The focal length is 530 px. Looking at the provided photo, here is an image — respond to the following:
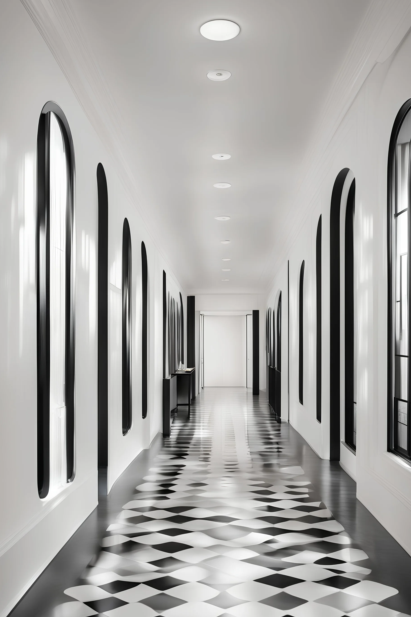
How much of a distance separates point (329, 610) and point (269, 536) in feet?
3.81

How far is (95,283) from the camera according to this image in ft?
15.7

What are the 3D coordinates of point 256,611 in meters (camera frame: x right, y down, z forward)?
(0.25, 1.51, 2.65)

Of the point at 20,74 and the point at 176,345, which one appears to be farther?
the point at 176,345

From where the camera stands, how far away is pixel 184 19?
358 centimetres

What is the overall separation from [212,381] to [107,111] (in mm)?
18057

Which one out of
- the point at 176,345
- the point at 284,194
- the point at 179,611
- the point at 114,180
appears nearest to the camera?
the point at 179,611

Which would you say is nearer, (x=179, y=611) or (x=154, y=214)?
(x=179, y=611)

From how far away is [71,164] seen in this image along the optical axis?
4091 millimetres

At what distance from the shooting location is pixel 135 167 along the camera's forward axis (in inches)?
254

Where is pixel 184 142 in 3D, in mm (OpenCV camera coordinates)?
(-227, -1775, 5707)

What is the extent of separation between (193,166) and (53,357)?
11.5 ft

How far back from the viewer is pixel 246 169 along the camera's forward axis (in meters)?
6.61

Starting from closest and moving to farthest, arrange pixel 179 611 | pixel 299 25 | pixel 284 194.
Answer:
pixel 179 611 → pixel 299 25 → pixel 284 194

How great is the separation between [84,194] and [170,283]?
363 inches

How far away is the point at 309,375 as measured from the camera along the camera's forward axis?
7.77m

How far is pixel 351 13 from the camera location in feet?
11.5

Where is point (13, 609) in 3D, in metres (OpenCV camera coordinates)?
(-0.96, 1.51, 2.65)

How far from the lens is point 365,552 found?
343 centimetres

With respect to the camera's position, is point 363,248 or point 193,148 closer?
point 363,248

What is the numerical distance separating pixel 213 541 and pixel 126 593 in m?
0.96

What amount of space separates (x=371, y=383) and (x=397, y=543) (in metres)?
1.23

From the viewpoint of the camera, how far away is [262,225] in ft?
30.9
